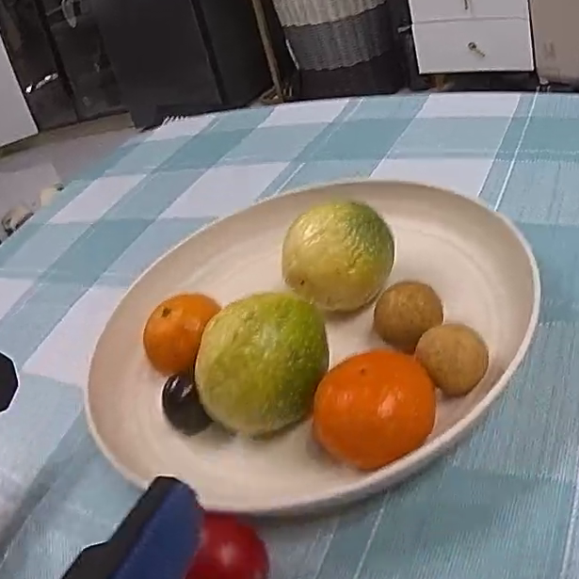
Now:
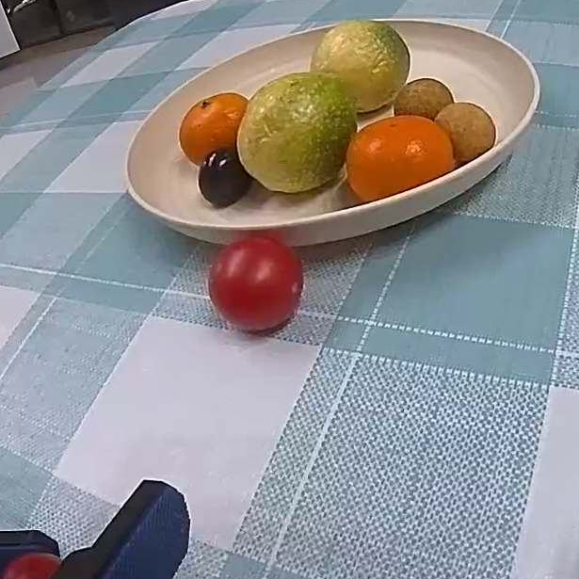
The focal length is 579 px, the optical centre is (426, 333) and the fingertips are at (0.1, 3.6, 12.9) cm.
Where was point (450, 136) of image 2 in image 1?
[432, 375]
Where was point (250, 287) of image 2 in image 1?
[211, 574]
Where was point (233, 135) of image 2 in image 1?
[192, 361]
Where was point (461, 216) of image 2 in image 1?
[449, 465]
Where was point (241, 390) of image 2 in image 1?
out of view
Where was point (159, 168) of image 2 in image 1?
[124, 377]
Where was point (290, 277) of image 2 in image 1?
[254, 564]
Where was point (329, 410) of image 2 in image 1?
out of view
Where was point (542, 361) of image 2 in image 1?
out of view
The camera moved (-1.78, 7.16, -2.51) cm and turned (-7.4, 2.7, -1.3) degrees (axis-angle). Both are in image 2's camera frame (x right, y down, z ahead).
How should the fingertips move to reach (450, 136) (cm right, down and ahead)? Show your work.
Match in image 1: (432, 375)
Lens distortion: small
Corrected for the turn = (432, 375) rotated by (7.4, -2.7, 1.3) degrees = (405, 300)
Shift in y = 300 - 136 = 164 px
Pixels from centre = 300 - 333 = -33 px
Depth = (focal length · move down - pixels from centre · move ahead) / shift = (579 · 7.16 - (-33) · (-2.51)) / 164 = (4145.64 - 82.83) / 164 = 4062.81 / 164 = 24.8 cm
Right of the camera ≈ 1.0 cm
Down from the camera ≈ -8.8 cm
Offset = (right, down, depth) - fingertips = (1.0, -8.8, 24.8) - (0.1, 3.6, 12.9) = (0.9, -12.4, 11.9) cm
If I closed now, would that point be between the fingertips? no
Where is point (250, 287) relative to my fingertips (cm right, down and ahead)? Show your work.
Match in image 1: (211, 574)
Lens distortion: too large to triangulate
Depth ≈ 19.3 cm
Right of the camera ≈ -6.1 cm
Down from the camera ≈ -1.6 cm
Offset = (right, down, depth) - fingertips = (-6.1, -1.6, 19.3) - (0.1, 3.6, 12.9) = (-6.2, -5.2, 6.4) cm
If I closed now, would that point be between the fingertips? no
